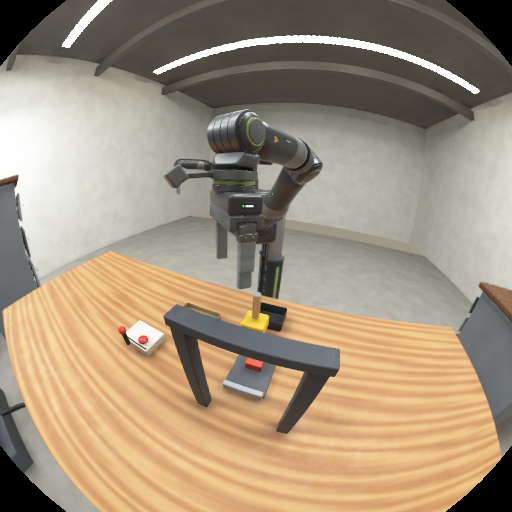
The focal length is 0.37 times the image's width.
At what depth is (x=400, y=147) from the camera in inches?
173.56

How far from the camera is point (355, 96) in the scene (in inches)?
141.36

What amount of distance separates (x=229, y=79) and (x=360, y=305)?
598.8 cm

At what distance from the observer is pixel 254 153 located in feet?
0.801

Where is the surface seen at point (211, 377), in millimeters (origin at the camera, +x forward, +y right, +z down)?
(461, -127, 346)

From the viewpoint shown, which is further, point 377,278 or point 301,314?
point 377,278

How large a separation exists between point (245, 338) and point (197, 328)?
0.216 feet

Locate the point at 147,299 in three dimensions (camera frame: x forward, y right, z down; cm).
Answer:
(75.5, -48.9, 19.6)

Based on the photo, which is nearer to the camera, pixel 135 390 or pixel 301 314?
pixel 135 390

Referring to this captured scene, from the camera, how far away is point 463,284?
2.368m

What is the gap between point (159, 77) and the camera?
9.740ft

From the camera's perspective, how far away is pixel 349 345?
1.923ft

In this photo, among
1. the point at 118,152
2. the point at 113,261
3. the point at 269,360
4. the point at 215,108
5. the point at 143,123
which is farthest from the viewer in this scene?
the point at 215,108

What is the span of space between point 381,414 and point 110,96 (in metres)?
5.642

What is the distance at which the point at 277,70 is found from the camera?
269.5cm

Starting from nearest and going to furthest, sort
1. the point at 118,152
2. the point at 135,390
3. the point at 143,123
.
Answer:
the point at 135,390 < the point at 118,152 < the point at 143,123

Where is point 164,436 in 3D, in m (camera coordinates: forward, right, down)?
(0.269, -0.214, 0.423)

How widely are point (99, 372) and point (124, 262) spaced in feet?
2.756

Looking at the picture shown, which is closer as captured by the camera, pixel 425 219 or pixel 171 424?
pixel 171 424

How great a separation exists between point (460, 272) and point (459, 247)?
60.0 cm

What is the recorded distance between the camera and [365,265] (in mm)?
3399

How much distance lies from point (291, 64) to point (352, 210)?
15.848 feet

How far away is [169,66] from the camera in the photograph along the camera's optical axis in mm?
2417
